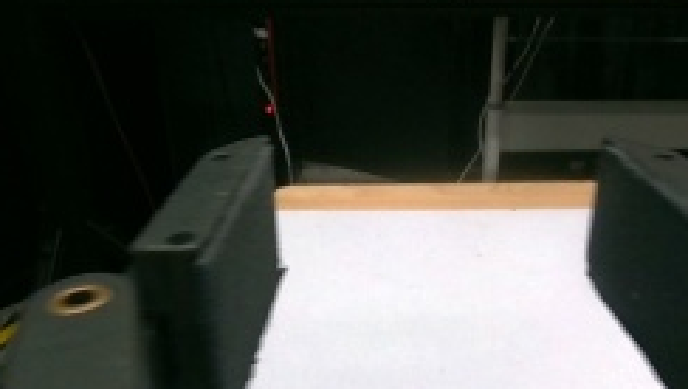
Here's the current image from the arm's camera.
Work out how much farther the spot at pixel <328, 128> lies from the camera than the spot at pixel <46, 60> does. Measure in m. No need to be exact.

0.8m

What depth would a depth sensor at the camera report for the spot at pixel <119, 246> (m)? No need to be exact.

1.4m

How far is it from the spot at pixel <503, 342> over to the spot at pixel <60, 232> (m)? No need to be exact.

1.2m

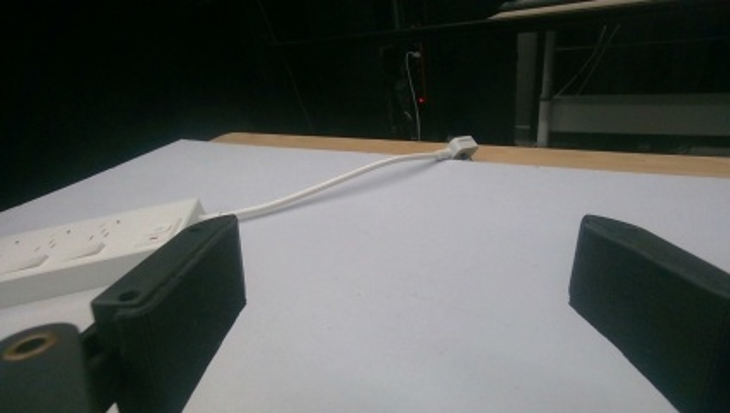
What depth would a depth sensor at the camera report for the spot at pixel <296, 119> (m)? No need to be exact.

1.7m

How far is it from the spot at pixel <458, 317> over to the spot at pixel <307, 59> (m)? No need to be exact.

1.6m

